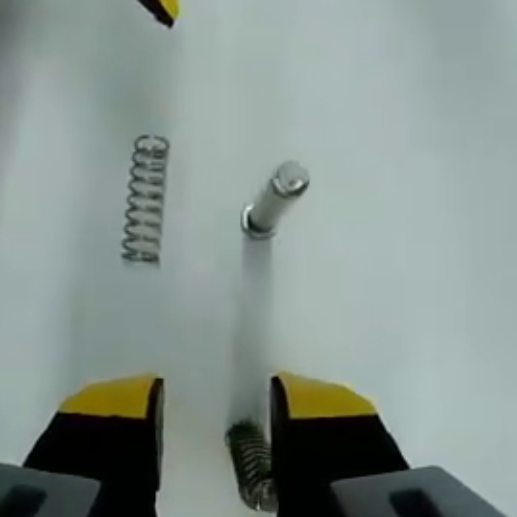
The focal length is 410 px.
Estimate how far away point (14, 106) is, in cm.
18.5
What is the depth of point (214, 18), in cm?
20.1
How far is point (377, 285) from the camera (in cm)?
16.6
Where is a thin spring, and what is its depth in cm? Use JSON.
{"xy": [143, 200], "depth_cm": 17.3}
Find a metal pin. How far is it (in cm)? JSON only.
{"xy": [273, 200], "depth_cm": 12.7}
